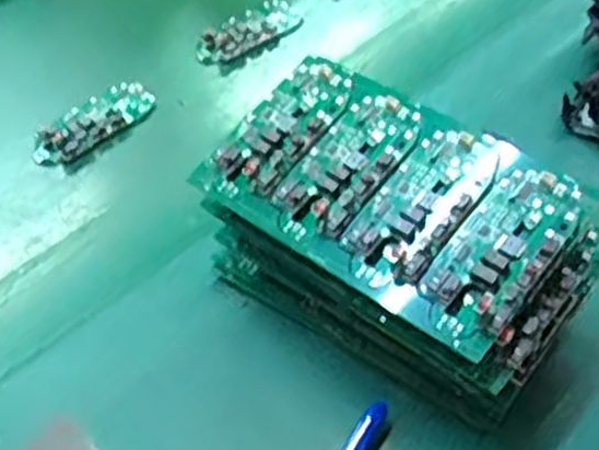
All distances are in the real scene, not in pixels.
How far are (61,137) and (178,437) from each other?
10.81 inches

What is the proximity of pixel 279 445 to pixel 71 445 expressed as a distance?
10.7cm

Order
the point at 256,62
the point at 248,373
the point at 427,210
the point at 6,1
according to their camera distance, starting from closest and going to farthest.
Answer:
the point at 427,210 → the point at 248,373 → the point at 256,62 → the point at 6,1

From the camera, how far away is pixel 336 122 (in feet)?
1.561

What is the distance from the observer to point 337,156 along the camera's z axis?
0.461m

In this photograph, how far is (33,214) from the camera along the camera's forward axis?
0.587m

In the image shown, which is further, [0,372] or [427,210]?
[0,372]

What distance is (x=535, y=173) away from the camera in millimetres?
430

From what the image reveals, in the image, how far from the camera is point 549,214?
0.417 metres

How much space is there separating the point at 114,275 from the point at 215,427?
0.141 m

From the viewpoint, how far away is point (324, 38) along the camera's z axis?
727 millimetres

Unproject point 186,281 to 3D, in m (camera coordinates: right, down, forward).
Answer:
(-0.070, 0.035, 0.532)

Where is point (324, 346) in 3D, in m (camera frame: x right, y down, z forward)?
(0.014, 0.069, 0.483)

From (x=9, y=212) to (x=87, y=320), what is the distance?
0.393 ft

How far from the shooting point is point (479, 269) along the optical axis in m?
0.406

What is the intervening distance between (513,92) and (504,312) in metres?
0.299

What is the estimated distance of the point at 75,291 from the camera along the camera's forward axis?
54.0 centimetres

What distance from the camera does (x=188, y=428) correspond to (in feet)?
1.499

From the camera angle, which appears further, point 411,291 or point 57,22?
point 57,22

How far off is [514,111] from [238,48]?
227mm

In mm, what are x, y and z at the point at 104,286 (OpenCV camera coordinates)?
(-124, 39, 542)

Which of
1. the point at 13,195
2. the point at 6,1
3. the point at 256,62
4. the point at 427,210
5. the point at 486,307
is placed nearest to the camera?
the point at 486,307

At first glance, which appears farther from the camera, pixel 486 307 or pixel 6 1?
pixel 6 1
